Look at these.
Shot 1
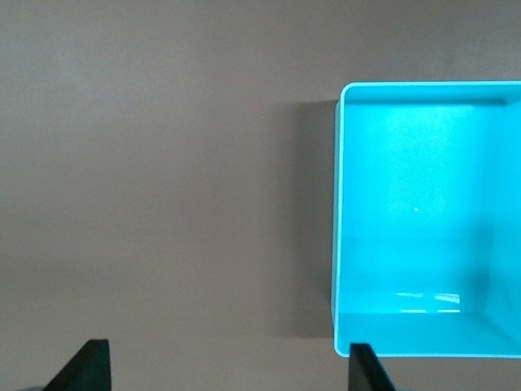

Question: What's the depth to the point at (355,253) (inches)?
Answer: 22.5 inches

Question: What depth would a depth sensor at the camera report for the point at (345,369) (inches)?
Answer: 23.5 inches

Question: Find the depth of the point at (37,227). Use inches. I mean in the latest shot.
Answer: 22.9 inches

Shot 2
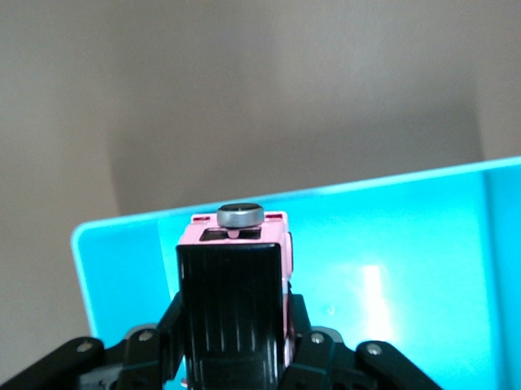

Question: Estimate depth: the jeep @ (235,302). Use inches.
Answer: 4.9 inches

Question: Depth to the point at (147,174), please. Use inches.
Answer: 11.8 inches

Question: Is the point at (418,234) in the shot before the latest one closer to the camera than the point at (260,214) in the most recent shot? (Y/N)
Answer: N

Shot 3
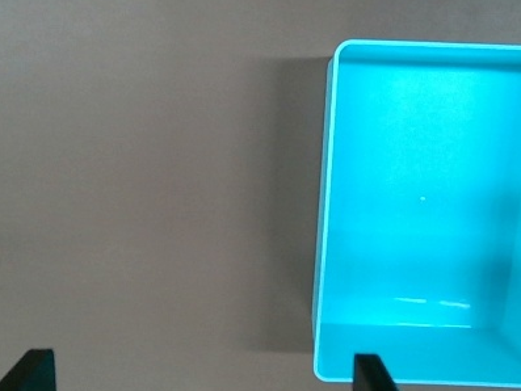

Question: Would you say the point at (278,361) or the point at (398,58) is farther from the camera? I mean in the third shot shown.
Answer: The point at (278,361)

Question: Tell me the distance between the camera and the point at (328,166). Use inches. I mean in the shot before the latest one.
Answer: 11.0 inches

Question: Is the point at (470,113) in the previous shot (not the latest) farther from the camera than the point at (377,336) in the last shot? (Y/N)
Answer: N

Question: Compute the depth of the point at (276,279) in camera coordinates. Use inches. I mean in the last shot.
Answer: 22.9 inches

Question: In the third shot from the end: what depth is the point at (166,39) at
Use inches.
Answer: 21.1 inches

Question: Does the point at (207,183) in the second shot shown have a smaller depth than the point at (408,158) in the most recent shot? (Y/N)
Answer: Y

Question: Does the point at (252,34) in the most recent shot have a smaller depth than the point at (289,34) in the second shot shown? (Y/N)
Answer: N

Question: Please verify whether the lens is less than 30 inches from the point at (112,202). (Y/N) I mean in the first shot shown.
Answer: Y

